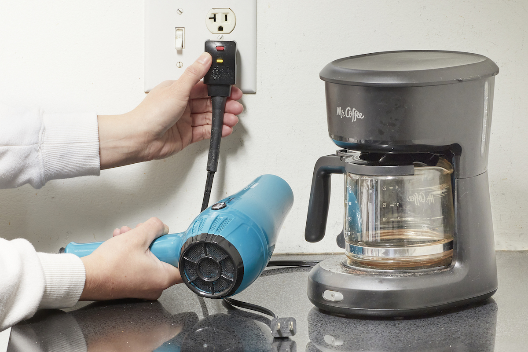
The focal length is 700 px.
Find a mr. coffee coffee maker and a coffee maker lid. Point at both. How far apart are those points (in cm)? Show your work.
Mr. coffee coffee maker: at (406, 183), depth ≈ 82.2 cm
Coffee maker lid: at (408, 69), depth ≈ 76.7 cm
Offset in the image plane ≈ 12.6 cm
Depth offset = 82.2 - 76.7 = 5.5 cm
Distance = √(offset in the image plane² + depth offset²) = √(12.6² + 5.5²) = 13.7 cm
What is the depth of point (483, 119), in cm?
80.1
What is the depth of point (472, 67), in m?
0.770
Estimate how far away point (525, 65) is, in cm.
103.5
